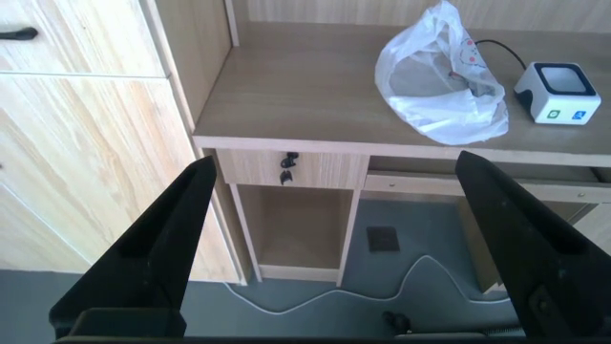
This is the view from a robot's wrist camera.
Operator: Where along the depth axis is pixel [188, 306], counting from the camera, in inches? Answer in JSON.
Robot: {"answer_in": 39}
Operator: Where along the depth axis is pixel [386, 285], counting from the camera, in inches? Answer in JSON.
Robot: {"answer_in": 40}
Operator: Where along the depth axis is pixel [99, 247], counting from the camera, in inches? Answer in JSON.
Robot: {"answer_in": 33}
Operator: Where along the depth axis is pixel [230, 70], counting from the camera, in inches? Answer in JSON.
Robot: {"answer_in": 26}
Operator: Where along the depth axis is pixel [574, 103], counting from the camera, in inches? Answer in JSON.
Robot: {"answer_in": 21}
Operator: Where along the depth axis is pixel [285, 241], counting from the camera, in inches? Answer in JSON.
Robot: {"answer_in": 39}
